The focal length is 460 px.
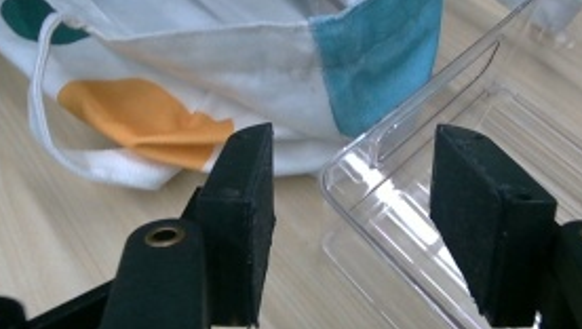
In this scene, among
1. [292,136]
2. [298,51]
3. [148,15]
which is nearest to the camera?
[298,51]

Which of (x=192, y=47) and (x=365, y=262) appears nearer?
(x=192, y=47)

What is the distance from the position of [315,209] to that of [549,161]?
13.2 centimetres

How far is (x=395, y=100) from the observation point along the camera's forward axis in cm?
20.8

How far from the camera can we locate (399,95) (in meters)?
0.208

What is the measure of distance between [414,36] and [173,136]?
121 mm

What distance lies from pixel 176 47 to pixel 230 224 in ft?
0.463

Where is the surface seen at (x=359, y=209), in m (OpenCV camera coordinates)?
(0.036, 0.023, 0.239)

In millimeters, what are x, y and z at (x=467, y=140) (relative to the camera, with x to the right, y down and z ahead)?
(36, -5, 91)

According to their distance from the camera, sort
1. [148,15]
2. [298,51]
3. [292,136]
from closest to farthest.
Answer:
[298,51]
[292,136]
[148,15]

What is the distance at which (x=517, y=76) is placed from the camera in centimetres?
27.3

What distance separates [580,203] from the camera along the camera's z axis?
9.24 inches

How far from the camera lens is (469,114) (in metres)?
0.262

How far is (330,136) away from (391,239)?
0.213 feet

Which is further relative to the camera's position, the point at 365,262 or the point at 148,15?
the point at 148,15

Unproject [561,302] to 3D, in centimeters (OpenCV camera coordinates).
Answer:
(4.0, 2.1, 6.8)

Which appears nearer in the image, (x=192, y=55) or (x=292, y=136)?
(x=192, y=55)

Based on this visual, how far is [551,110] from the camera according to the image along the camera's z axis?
0.261m

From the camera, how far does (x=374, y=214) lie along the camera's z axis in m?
0.237

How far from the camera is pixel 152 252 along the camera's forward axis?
0.225ft

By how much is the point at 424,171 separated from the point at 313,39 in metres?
0.112

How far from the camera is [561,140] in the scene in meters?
0.252
